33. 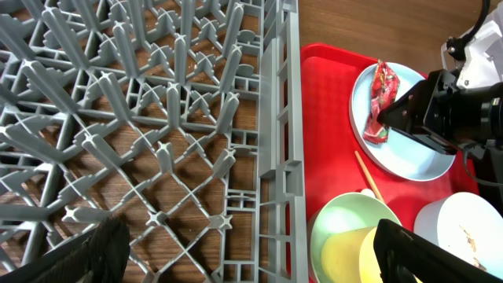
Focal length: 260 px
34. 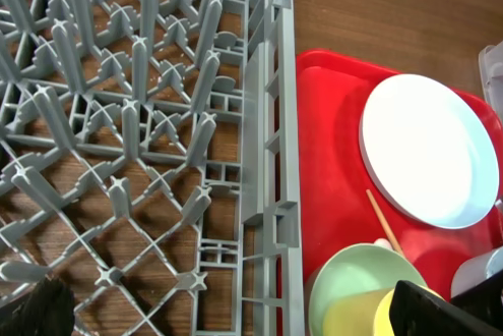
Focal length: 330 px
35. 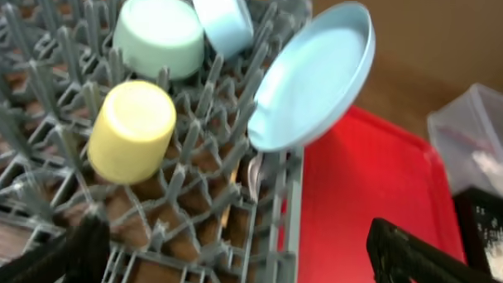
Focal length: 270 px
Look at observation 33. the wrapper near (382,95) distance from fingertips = 336 mm
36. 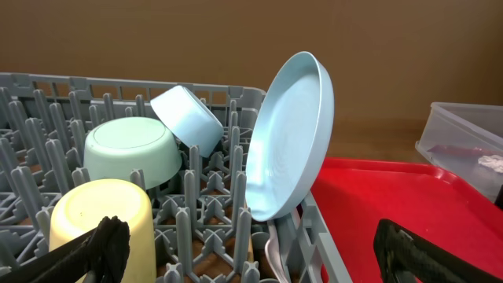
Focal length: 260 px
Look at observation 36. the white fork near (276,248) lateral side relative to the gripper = right
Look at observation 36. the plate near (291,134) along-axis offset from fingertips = 204 mm
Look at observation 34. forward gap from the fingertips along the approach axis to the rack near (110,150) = 188 mm
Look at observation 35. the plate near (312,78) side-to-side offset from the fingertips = right: 89 mm
